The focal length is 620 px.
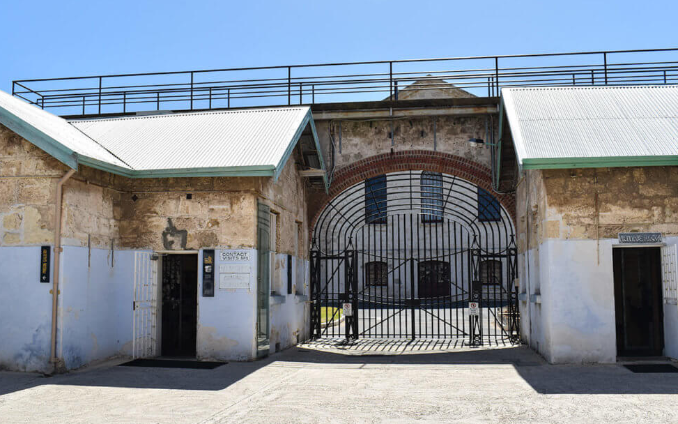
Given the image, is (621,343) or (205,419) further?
(621,343)

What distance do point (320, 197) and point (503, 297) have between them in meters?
14.7

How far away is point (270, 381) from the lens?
895 cm

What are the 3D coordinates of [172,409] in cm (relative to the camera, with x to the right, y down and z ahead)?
(-191, 225, 712)

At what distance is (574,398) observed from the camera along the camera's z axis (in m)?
7.51

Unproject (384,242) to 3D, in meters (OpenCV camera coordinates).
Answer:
(2.08, 1.37, 27.98)

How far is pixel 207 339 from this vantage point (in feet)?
35.8

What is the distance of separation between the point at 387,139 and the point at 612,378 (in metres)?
7.54

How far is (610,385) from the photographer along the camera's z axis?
8.29 metres

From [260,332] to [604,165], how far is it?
6469mm

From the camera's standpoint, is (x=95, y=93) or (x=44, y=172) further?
(x=95, y=93)

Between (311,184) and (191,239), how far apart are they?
4360 millimetres

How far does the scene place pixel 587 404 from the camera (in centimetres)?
719

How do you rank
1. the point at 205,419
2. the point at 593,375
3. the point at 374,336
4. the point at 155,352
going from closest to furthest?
the point at 205,419 → the point at 593,375 → the point at 155,352 → the point at 374,336

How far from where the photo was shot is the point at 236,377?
9240mm

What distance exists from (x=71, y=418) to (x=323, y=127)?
9.44m

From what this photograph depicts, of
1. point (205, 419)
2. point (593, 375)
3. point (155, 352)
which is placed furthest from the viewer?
point (155, 352)

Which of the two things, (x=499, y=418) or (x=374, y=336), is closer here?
(x=499, y=418)

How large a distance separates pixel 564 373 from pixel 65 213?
8032 mm

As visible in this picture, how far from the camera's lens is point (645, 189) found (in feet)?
34.1

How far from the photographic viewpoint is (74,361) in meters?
9.75

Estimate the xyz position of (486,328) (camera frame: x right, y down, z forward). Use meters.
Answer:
(4.28, 3.38, 18.03)

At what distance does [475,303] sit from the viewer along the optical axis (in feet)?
45.2
